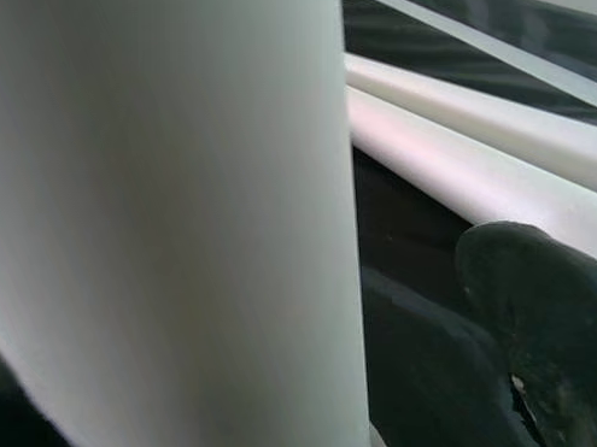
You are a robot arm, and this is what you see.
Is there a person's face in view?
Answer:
No, there isn't.
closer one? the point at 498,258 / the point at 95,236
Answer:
the point at 95,236
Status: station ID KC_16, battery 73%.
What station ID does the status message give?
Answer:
The station ID is KC_16.
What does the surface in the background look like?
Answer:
Dark, nearly black, and slightly shiny.
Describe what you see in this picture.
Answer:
A large, smooth, pale grey object fills the left side up close, with long white tube-like shapes and a dark rounded object over a black surface on the right.
